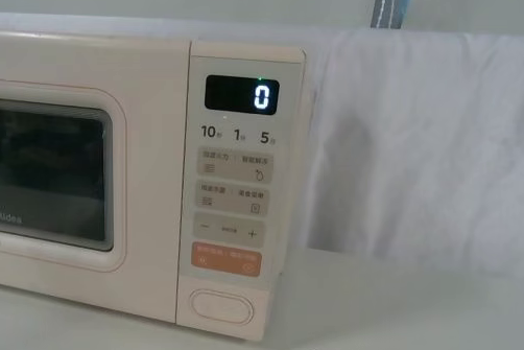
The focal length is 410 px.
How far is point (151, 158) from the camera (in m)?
0.33
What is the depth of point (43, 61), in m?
0.32
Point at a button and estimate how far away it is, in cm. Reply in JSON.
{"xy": [219, 306], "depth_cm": 35.9}
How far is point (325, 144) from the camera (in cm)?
62.4
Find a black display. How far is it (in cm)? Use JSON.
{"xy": [254, 95], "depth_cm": 28.9}
